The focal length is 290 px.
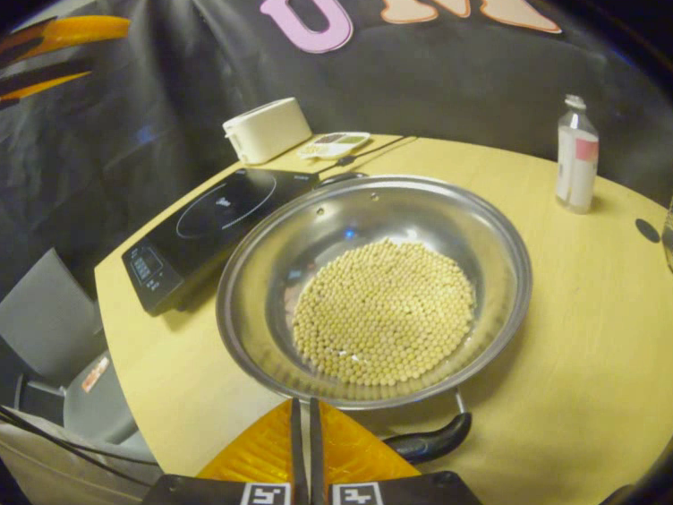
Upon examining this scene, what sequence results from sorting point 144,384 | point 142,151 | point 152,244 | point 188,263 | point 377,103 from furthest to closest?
1. point 142,151
2. point 377,103
3. point 152,244
4. point 188,263
5. point 144,384

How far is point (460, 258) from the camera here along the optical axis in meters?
0.264

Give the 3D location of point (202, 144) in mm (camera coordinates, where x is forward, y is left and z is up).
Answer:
(936, 484, 482)

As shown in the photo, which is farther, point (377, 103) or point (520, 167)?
point (377, 103)

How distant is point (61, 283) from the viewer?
0.652 meters

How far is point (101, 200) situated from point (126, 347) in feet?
2.706

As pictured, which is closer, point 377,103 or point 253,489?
point 253,489

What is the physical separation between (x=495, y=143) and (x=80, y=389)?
4.944 ft

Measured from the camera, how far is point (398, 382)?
0.649 ft

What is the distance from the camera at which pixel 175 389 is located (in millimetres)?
239

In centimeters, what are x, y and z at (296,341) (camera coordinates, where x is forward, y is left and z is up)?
(24.3, 3.5, -9.0)

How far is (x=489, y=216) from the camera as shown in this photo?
0.764ft

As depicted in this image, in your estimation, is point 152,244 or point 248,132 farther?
point 248,132

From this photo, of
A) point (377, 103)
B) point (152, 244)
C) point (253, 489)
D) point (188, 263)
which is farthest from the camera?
point (377, 103)

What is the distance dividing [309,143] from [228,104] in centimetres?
33.7

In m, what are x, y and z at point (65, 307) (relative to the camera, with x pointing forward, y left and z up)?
(0.666, 0.961, -0.185)

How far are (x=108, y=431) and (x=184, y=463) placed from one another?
0.698 meters

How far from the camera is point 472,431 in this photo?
16.2 cm

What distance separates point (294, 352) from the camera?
0.765ft

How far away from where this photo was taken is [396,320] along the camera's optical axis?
0.242 meters

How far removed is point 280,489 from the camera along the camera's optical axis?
0.055 metres

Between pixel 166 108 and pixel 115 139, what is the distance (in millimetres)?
225

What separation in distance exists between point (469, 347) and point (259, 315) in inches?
7.15
